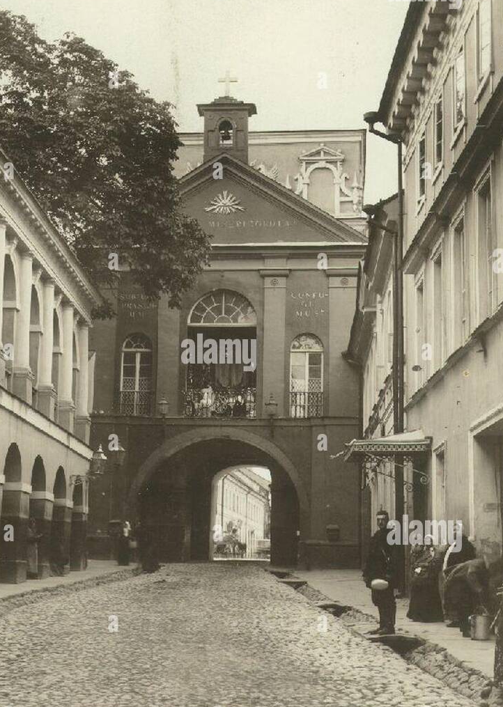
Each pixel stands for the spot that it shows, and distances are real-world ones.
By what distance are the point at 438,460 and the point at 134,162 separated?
16.6 metres

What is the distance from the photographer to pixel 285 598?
22500 millimetres

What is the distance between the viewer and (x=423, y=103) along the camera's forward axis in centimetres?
2109

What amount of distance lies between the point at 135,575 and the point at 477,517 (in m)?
16.8

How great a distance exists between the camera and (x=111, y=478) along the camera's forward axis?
3918cm

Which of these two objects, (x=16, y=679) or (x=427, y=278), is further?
(x=427, y=278)

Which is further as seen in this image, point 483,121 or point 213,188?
point 213,188

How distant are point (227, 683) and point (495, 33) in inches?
351

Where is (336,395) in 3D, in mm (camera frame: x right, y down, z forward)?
(2925, 1447, 40169)

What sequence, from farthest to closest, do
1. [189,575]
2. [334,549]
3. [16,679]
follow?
[334,549] > [189,575] > [16,679]

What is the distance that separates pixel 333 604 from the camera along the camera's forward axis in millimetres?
20187

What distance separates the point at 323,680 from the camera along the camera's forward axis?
34.0 ft

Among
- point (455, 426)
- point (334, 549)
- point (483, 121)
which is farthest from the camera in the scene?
point (334, 549)

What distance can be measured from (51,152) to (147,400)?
12.1 metres

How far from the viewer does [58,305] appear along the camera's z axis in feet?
100

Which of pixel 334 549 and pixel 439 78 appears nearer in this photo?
pixel 439 78

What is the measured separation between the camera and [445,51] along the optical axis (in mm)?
18798

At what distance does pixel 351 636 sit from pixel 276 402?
83.5 ft

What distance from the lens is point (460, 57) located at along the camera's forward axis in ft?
57.3

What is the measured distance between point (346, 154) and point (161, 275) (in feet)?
51.7

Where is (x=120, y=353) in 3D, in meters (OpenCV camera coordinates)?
(-4.63, 0.00, 40.77)

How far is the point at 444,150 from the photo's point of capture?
18817 mm

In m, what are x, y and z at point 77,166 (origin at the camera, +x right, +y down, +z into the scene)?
(-4.67, -5.01, 31.17)
